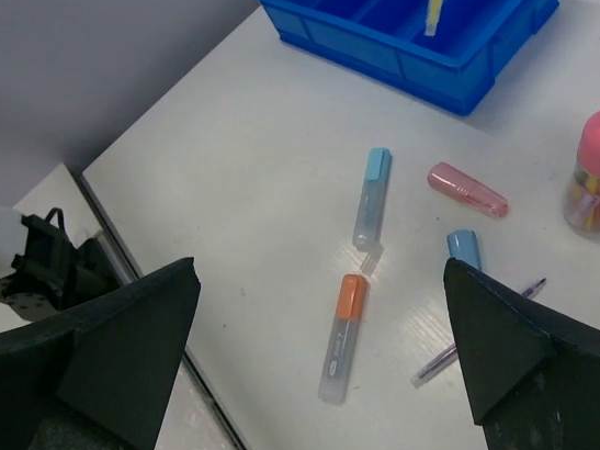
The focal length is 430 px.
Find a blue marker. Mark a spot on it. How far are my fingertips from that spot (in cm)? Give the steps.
Where the fingertips would meet: at (319, 269), depth ≈ 14.9 cm
Blue marker: at (369, 217), depth ≈ 44.9 cm
Ahead = object depth - fingertip depth = 44.9 - 14.9 = 30.0 cm
Right of the fingertips ≈ 4.0 cm
Down from the fingertips ≈ -1.5 cm
Total distance = sqrt(ahead^2 + right^2 + down^2) = sqrt(30.0^2 + 4.0^2 + (-1.5)^2) = 30.3 cm
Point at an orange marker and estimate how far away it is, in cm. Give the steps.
Location: (354, 285)
Edge pixels: (330, 402), (356, 275)
Span in pixels = sqrt((356 - 330)^2 + (402 - 275)^2) = 130 px
True span ≈ 11.7 cm
Depth = focal length * true span / span in pixels = 430 * 11.7 / 130 = 38.7 cm
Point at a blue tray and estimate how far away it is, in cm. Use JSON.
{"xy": [352, 9], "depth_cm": 61.3}
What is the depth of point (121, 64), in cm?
68.0
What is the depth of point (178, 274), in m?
0.132
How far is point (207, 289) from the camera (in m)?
0.493
